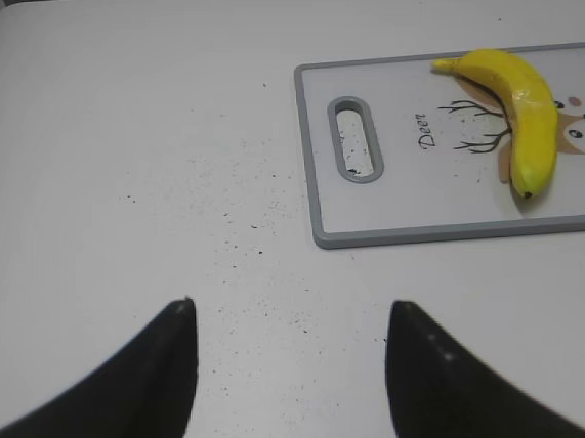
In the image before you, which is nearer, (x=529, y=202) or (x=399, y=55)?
(x=529, y=202)

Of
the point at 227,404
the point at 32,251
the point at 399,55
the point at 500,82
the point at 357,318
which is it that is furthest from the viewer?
the point at 399,55

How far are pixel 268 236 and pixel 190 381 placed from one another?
29.2 centimetres

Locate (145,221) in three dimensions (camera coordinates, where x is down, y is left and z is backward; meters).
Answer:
(0.002, 0.121, -0.415)

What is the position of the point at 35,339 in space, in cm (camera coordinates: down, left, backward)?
(8.4, 18.1, -35.6)

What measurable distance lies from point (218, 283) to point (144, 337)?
0.284 metres

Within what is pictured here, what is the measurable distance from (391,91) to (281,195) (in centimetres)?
16.5

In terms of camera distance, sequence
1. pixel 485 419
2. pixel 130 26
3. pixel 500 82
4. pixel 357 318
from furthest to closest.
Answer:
pixel 130 26
pixel 500 82
pixel 357 318
pixel 485 419

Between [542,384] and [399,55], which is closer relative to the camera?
[542,384]

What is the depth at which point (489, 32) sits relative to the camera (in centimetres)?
55.8

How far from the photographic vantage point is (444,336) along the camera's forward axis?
0.102 m

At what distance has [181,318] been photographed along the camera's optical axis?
0.344 feet

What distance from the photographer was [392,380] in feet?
0.377

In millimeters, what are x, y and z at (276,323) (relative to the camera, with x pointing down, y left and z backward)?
(74, 12, -358)

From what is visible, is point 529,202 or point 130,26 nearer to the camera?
point 529,202

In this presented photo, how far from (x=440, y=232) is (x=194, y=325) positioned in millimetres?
311

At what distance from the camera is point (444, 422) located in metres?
0.086

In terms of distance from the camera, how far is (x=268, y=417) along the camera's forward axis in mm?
321

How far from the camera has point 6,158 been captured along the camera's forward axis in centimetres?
46.5

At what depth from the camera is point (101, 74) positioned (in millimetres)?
537

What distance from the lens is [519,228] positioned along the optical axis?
39.5 cm

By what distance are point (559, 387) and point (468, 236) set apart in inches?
4.71

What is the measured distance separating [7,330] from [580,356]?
392 mm
